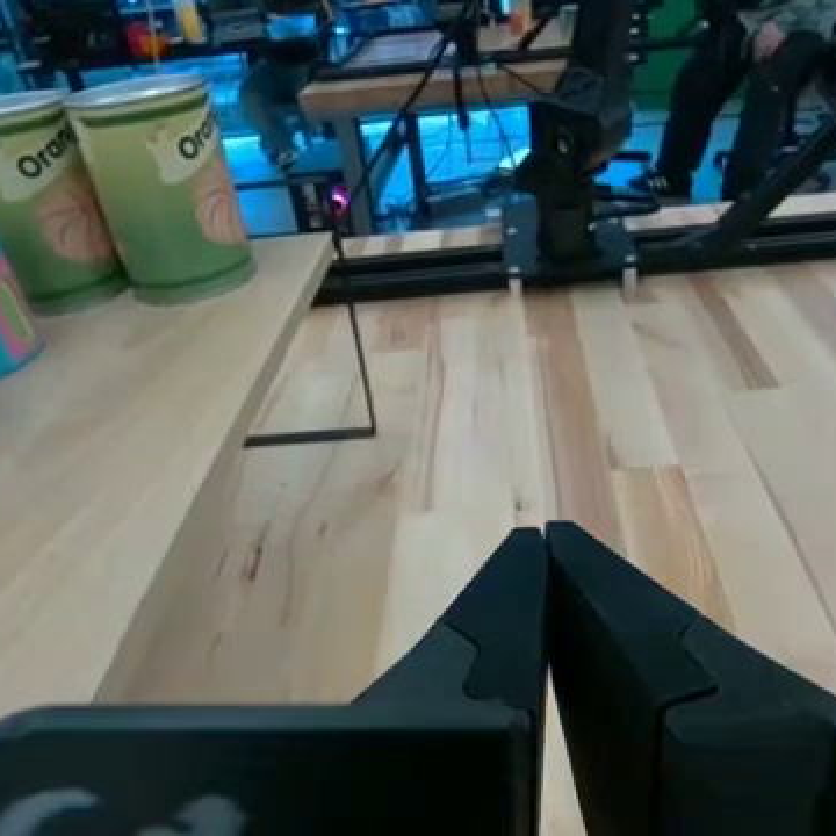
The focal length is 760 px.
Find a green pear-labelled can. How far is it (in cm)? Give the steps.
Position in the image: (145, 117)
Edges: (103, 205), (226, 170)
Apparent span = √((226 − 103)² + (205 − 170)²) = 128 px
Physical span ≈ 6.1 cm
Distance from the camera = focal length × physical span ÷ apparent span = 760 × 6.1 ÷ 128 = 36.2 cm
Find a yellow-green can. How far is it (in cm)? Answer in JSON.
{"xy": [5, 138], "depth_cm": 35.1}
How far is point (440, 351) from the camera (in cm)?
63.4
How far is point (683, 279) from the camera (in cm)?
70.6
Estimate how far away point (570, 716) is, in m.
0.089
